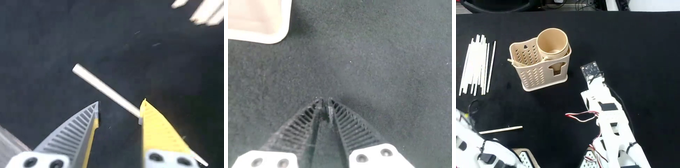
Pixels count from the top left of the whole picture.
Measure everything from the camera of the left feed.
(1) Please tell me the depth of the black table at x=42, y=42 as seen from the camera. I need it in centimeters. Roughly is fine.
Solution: 18
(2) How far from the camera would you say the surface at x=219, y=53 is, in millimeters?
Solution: 167
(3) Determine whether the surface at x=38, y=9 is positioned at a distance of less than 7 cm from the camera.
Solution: Nope.
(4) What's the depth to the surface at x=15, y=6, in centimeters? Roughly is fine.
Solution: 17
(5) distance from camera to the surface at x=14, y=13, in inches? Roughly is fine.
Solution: 7
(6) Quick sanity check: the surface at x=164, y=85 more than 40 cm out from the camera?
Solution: Nope.
